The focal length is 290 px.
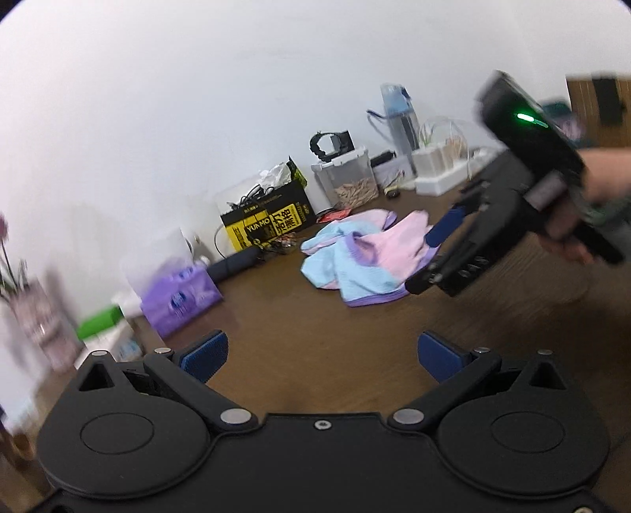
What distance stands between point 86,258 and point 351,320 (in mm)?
776

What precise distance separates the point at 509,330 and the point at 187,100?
757 mm

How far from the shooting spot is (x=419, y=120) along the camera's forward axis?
2.397 feet

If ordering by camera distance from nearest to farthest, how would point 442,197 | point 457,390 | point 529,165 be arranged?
1. point 457,390
2. point 529,165
3. point 442,197

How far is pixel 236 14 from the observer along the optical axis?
1.737ft

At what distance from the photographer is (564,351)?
131mm

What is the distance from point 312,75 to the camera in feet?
2.088

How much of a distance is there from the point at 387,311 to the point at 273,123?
586mm

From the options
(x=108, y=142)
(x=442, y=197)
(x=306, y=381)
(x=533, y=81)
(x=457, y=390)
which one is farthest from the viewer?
(x=533, y=81)

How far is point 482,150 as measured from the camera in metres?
0.546

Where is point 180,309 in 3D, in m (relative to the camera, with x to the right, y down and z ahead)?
(-0.205, 0.073, 0.381)

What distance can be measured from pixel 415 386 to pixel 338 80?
28.80 inches

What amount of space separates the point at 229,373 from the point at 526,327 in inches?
9.78

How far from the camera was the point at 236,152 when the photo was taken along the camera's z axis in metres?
0.658

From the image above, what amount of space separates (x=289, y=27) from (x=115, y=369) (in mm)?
810

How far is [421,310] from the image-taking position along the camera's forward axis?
0.228 m

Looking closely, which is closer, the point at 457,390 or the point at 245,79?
the point at 457,390

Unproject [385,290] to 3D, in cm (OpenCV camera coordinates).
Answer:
(5.7, 2.8, 26.0)

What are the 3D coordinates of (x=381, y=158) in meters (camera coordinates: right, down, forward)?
(0.149, -0.255, 0.693)

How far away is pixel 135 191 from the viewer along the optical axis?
2.017 feet

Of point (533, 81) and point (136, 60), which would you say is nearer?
point (136, 60)

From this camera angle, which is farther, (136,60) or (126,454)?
(136,60)

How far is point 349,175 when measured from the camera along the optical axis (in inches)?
25.60
